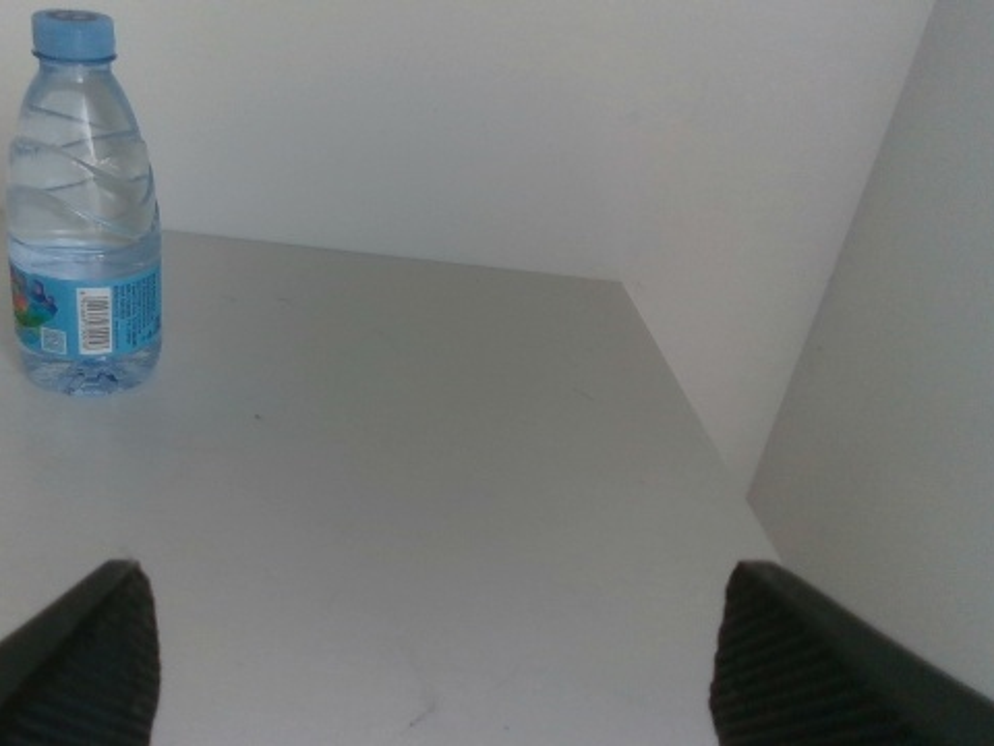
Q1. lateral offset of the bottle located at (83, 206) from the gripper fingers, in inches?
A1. It's 5.5 in left.

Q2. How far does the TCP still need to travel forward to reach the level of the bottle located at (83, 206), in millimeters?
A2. 302 mm from the fingertips.

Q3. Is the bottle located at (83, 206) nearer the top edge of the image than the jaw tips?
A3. Yes.

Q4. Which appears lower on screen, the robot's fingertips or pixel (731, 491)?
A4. In the frame, the robot's fingertips appear lower than pixel (731, 491).

